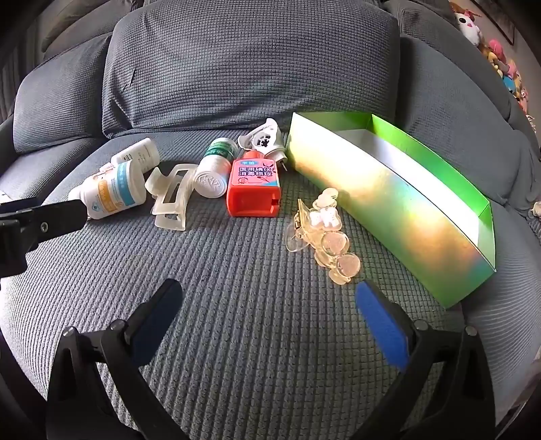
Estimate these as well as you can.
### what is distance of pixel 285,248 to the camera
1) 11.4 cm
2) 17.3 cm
2

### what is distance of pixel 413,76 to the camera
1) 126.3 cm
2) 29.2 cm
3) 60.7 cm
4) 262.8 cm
2

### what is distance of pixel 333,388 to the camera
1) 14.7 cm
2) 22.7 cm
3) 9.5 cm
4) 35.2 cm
3

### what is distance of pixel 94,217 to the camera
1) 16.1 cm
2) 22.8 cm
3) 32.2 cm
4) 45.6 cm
1

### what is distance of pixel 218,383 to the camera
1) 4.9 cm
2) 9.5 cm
2

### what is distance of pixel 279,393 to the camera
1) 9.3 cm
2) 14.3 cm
1

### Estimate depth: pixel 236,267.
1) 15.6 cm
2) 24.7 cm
1

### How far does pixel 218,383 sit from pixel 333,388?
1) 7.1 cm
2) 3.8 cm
1

